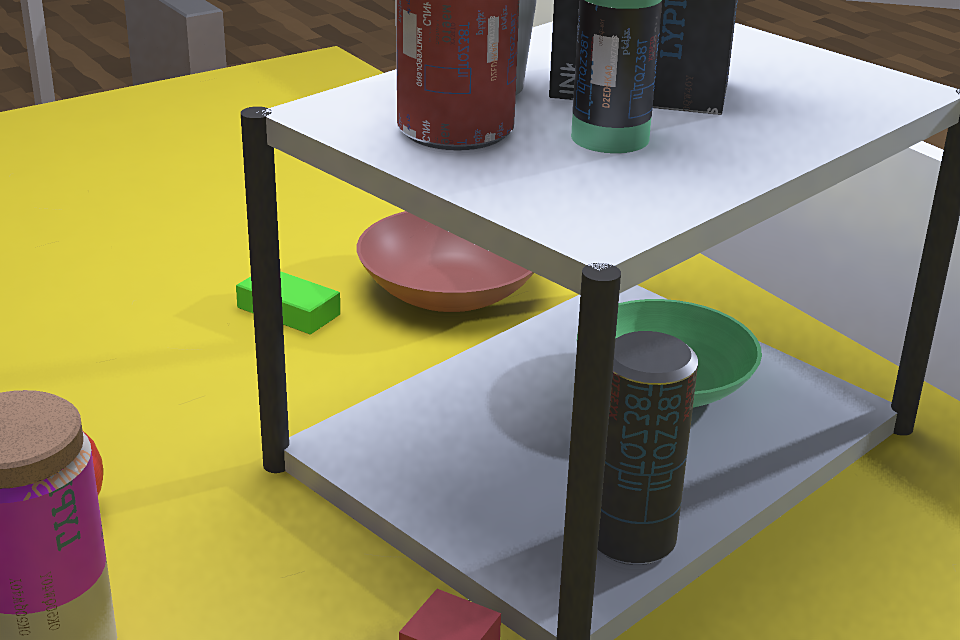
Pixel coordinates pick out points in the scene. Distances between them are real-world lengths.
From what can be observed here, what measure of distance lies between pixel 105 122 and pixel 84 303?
380mm

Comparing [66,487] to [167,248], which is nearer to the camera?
[66,487]

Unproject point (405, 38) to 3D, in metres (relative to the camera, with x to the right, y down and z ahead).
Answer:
(-0.040, -0.150, 0.747)

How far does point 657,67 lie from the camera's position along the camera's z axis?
81.6cm

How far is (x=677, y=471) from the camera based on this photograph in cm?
79.9

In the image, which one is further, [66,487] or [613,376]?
[613,376]

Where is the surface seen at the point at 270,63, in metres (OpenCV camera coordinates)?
(-0.239, -0.292, 1.599)

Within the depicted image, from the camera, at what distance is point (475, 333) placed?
1089mm

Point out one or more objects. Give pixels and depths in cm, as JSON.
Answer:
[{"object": "bowl", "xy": [435, 266], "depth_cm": 117.4}, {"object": "can", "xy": [646, 446], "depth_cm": 78.0}]

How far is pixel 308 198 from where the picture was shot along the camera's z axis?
1.292 m

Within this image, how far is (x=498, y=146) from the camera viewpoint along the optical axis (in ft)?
2.540

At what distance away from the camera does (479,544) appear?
84.1 centimetres

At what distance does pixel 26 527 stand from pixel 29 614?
0.055 metres

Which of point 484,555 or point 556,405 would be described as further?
point 556,405

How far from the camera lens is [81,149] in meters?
1.376

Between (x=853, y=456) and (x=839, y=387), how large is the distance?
70 millimetres

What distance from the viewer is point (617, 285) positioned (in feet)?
2.124

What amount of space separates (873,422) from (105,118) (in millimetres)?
859
